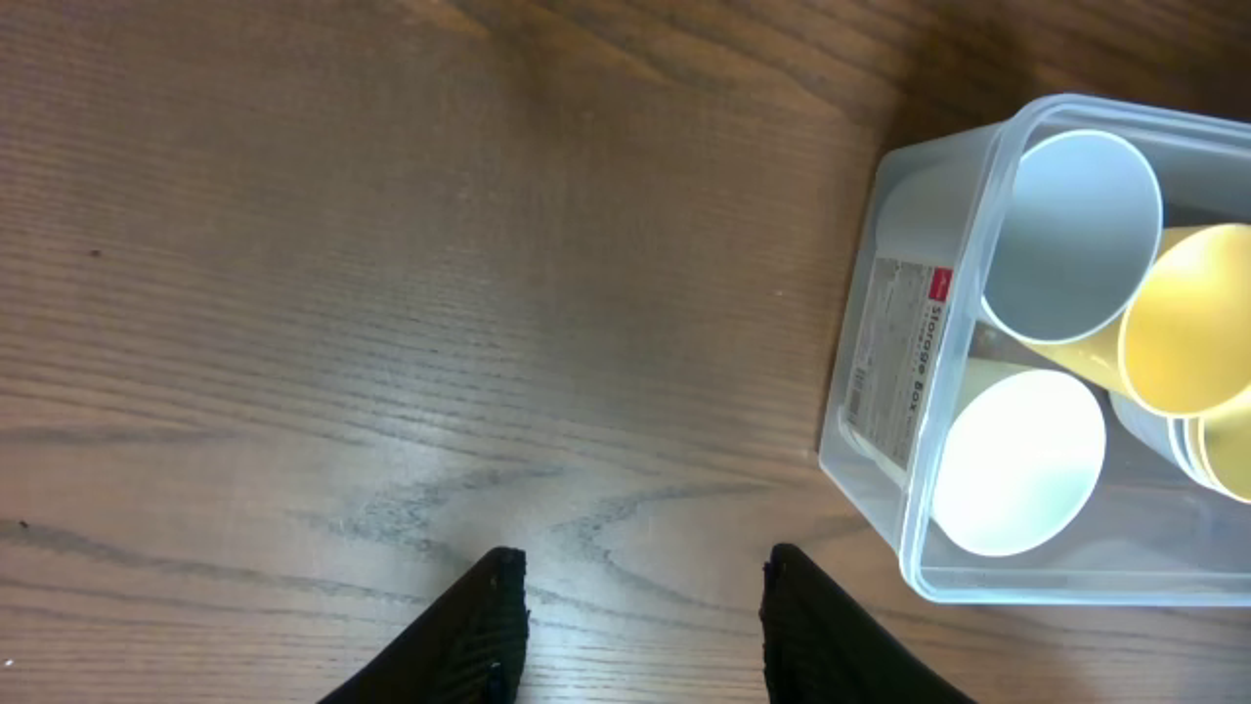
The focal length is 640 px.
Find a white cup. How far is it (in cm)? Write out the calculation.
Pixel: (1027, 437)
Opposite edges: (998, 555), (1044, 371)
Apparent size = √((1044 − 998)² + (555 − 371)²) = 190 px
Physical size ≈ 7.5 cm
Distance from the camera = focal length × physical size / apparent size = 640 × 7.5 / 190 = 25.3 cm
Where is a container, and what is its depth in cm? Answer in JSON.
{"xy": [1148, 548], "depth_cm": 39.0}
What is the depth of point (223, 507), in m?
0.277
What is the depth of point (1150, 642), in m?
0.409
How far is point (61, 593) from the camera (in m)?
0.272
